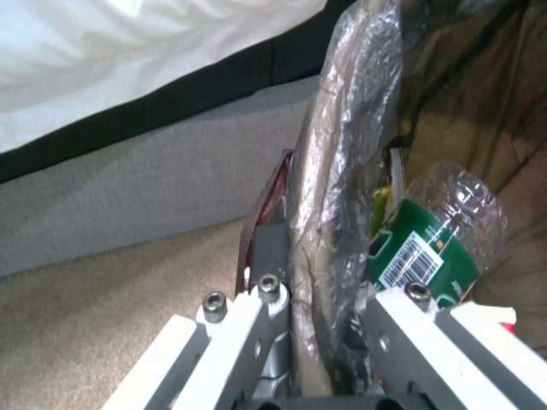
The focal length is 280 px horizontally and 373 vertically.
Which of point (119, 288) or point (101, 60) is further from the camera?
point (119, 288)

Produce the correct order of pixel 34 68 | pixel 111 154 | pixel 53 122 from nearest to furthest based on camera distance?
pixel 34 68, pixel 53 122, pixel 111 154

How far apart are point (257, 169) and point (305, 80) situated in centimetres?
14.2

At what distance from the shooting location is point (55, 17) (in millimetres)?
207

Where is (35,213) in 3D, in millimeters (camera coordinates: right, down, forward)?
(-315, 6, 365)

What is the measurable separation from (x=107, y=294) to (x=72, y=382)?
0.096 metres

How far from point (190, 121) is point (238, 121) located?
7.0 cm

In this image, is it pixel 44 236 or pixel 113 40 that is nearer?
pixel 113 40

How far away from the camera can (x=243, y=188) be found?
19.43 inches

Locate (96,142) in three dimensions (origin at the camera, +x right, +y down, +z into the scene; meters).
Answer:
(-0.212, -0.059, 0.332)

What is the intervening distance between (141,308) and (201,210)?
15.0 centimetres

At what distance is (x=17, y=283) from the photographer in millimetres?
399

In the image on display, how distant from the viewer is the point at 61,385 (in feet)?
1.119

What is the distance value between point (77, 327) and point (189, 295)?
15.2cm

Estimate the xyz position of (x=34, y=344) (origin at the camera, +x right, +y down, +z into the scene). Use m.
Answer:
(-0.312, 0.135, 0.360)

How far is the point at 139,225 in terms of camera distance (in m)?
0.456

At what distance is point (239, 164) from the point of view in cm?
46.2

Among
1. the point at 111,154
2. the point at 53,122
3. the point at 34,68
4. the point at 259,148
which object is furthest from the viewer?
the point at 259,148

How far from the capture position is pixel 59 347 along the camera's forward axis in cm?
36.2

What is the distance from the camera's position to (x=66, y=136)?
304 millimetres

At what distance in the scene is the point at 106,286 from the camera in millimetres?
421

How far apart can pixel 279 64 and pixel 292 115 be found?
6.4 cm
